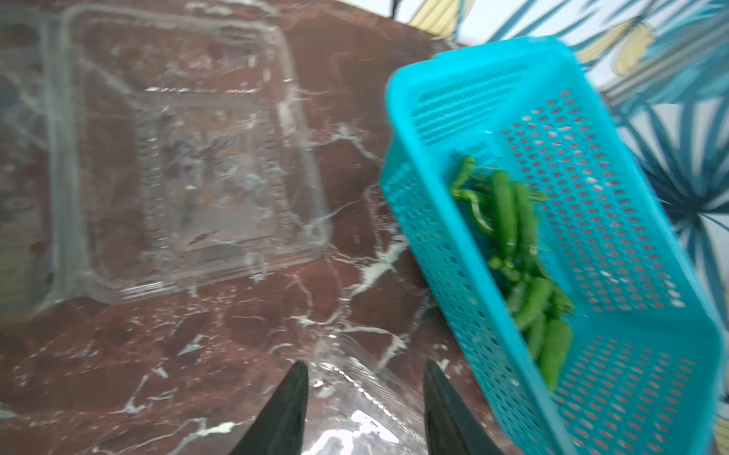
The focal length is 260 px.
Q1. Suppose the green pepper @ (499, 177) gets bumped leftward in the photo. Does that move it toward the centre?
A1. yes

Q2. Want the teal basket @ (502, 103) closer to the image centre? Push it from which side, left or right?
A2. right

